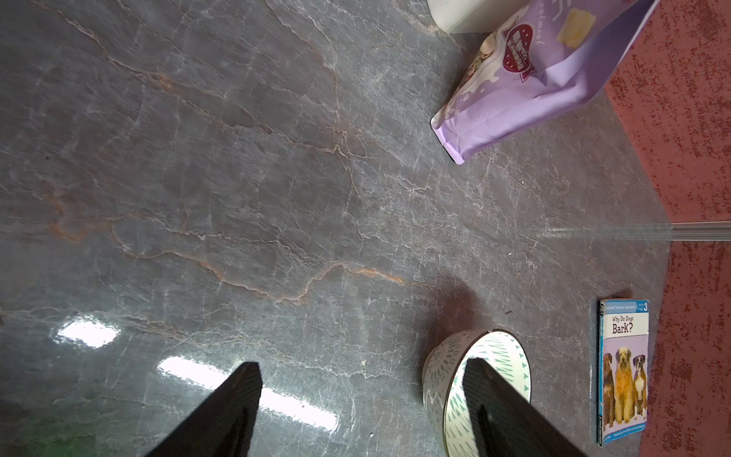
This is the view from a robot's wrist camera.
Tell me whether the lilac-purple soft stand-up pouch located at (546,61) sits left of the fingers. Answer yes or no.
No
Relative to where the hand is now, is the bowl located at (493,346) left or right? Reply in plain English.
To reach the bowl located at (493,346), the hand has to go right.
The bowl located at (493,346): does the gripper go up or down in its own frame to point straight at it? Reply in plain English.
In gripper coordinates, pointing straight at the bowl located at (493,346) requires the gripper to move down.
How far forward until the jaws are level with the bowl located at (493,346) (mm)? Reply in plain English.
The approach-axis offset between the TCP and the bowl located at (493,346) is 117 mm.
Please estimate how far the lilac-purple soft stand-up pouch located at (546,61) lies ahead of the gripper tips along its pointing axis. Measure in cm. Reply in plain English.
The approach-axis offset between the TCP and the lilac-purple soft stand-up pouch located at (546,61) is 15.6 cm.
